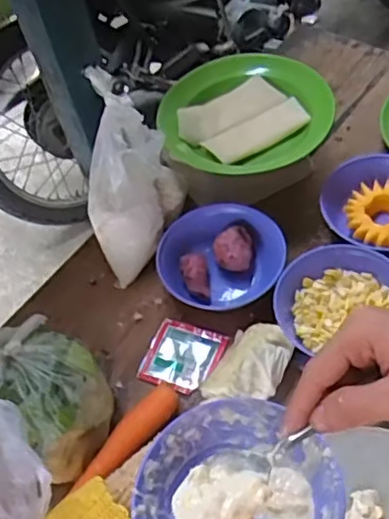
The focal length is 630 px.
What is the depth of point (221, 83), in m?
0.772
